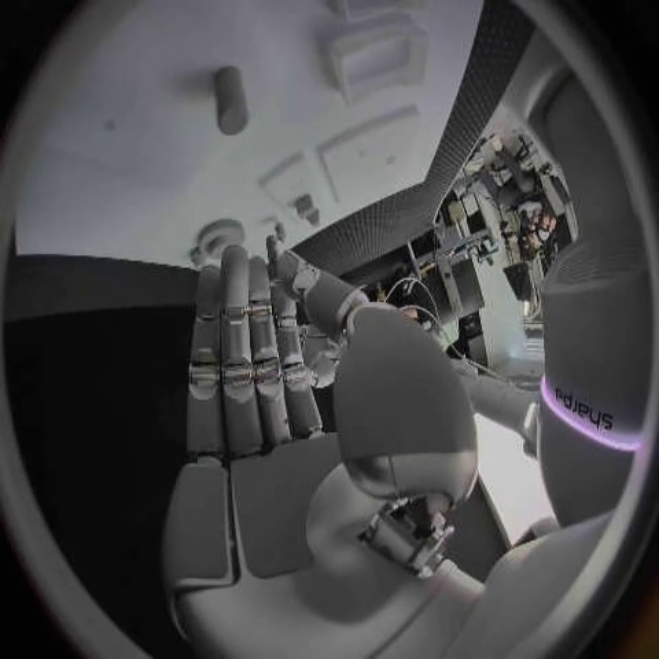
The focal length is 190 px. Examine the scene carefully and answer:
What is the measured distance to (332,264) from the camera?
56.4 centimetres

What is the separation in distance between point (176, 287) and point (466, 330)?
414.6 centimetres

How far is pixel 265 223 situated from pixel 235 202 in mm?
63

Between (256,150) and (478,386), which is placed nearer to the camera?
(256,150)

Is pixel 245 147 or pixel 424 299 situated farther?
pixel 424 299

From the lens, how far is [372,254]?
2.109 feet

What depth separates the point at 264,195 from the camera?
0.18m

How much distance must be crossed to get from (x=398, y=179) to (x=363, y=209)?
83mm

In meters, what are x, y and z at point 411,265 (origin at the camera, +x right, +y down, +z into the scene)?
(0.615, -0.352, 1.190)

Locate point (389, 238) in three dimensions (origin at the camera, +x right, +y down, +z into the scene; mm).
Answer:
(203, -224, 529)

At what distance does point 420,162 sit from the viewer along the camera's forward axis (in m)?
0.21

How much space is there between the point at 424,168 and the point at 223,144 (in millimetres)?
284

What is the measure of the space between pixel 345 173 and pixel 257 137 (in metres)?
0.12

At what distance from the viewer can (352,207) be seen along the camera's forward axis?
285mm

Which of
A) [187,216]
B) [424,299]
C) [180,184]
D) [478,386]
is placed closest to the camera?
[180,184]

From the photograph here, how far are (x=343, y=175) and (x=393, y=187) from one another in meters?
0.12

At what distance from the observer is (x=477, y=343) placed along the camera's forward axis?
2.90 metres

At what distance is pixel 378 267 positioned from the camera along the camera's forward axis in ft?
4.44

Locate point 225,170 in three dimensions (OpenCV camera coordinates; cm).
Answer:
(-8.8, -11.2, 12.8)

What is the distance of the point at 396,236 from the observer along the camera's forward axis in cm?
53.5

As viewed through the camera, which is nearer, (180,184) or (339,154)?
(180,184)

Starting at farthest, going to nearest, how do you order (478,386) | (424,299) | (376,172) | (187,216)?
(424,299) → (478,386) → (376,172) → (187,216)

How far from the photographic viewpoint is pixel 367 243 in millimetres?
502
